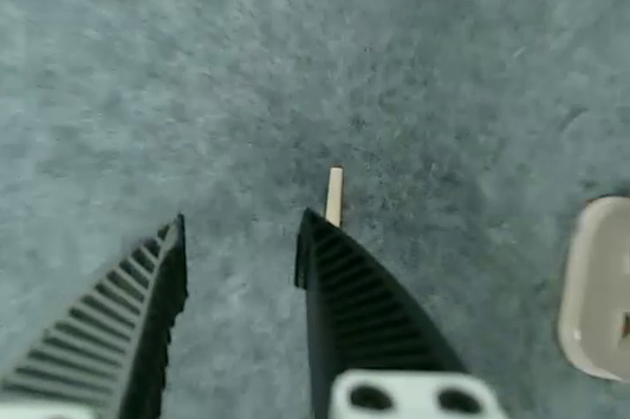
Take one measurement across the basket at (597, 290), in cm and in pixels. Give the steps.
Actual size ≈ 6.7 cm
Edge pixels: (593, 201), (593, 375)
Apparent size = 375 - 201 = 174 px
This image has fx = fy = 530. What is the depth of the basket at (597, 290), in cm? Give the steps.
Depth = focal length * actual size / apparent size = 530 * 6.7 / 174 = 20.4 cm
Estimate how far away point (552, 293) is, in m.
0.207
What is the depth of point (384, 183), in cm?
20.6
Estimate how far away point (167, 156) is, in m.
0.200
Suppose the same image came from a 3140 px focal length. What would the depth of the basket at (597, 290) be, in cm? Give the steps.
Depth = focal length * actual size / apparent size = 3140 * 6.7 / 174 = 120.9 cm
